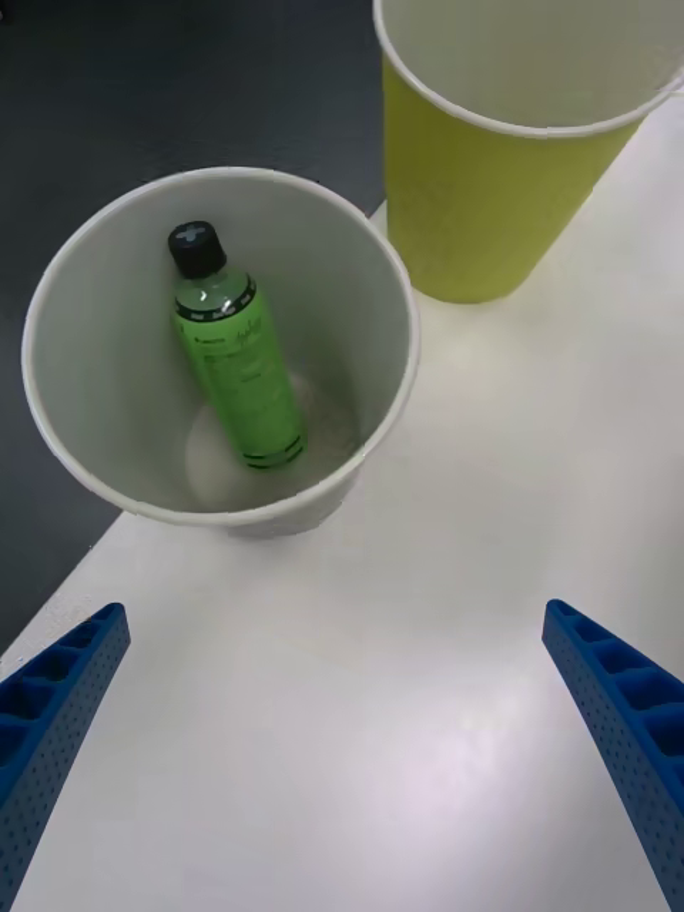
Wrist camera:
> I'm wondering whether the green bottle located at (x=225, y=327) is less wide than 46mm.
Nope
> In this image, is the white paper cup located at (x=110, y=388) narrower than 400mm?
Yep
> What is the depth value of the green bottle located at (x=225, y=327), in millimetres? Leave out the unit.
355
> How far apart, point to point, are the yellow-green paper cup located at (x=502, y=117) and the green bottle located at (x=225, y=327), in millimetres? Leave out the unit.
359
